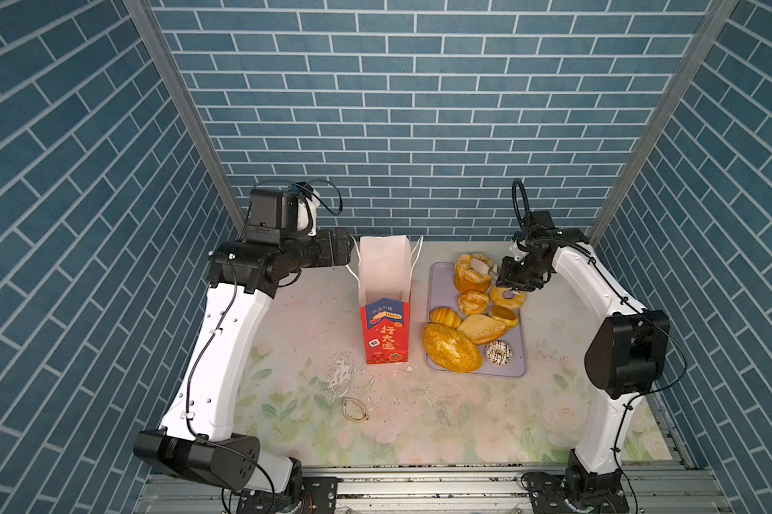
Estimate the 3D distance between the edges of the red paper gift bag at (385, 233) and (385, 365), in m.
0.35
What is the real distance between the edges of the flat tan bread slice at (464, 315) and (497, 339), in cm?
11.7
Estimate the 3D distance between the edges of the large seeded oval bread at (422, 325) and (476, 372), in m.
0.18
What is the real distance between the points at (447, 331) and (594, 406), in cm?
40.0
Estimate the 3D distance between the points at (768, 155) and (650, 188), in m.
0.33
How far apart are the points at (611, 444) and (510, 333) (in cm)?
40.3
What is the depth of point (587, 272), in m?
0.61
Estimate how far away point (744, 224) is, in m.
0.70
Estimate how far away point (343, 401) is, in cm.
86.0
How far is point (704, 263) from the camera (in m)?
0.80
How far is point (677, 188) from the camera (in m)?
0.89
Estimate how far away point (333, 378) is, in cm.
92.7
